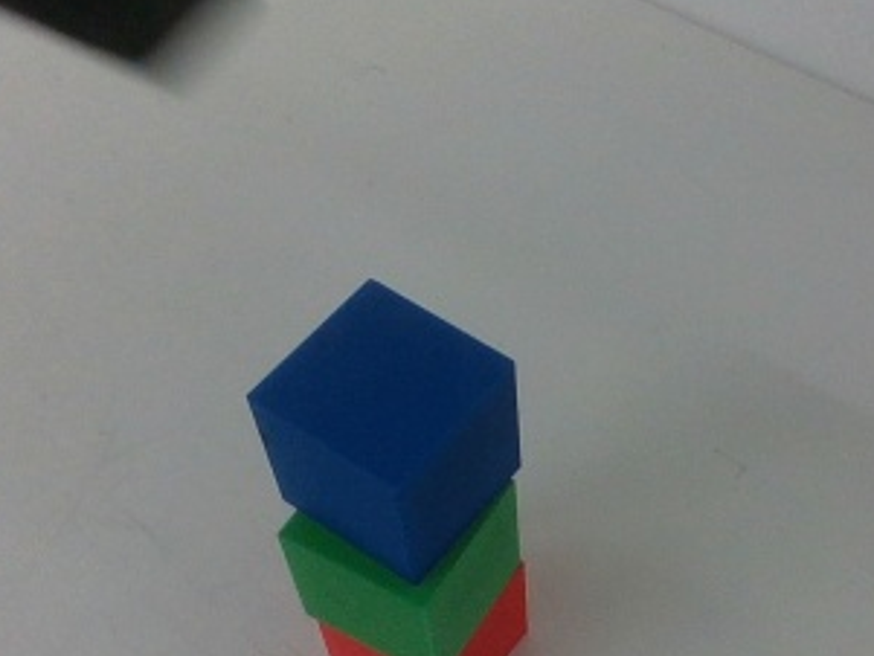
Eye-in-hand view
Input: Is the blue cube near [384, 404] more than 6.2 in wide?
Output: no
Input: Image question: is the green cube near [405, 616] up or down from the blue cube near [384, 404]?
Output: down
